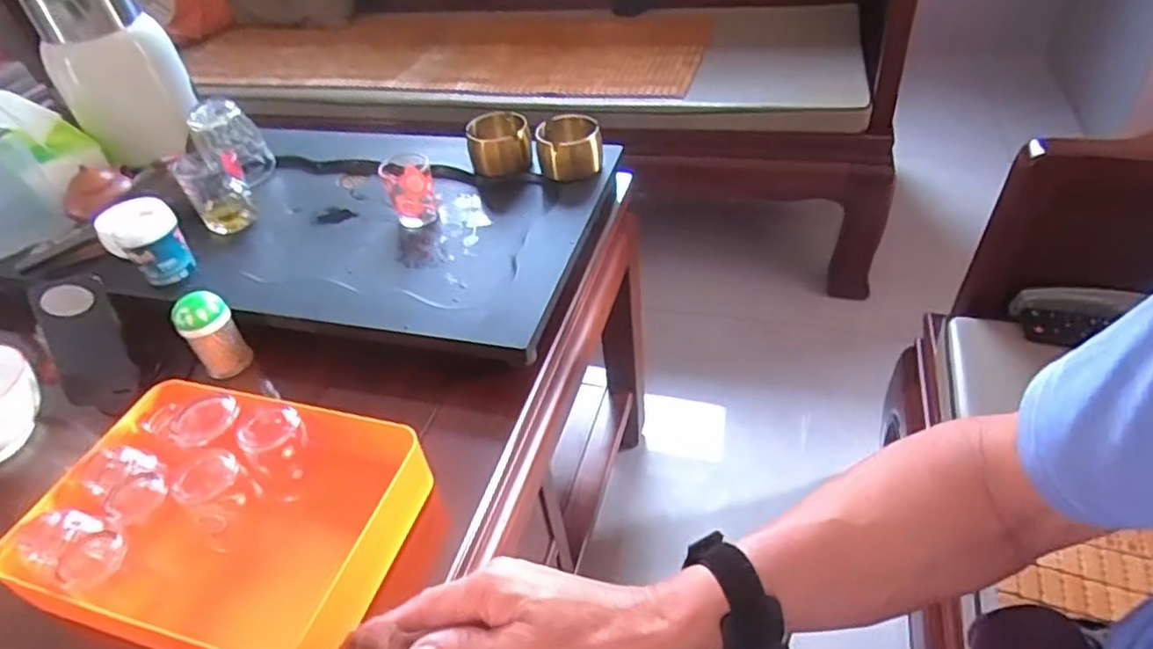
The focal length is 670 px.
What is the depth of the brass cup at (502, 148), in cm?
84.4
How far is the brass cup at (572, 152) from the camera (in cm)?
81.5
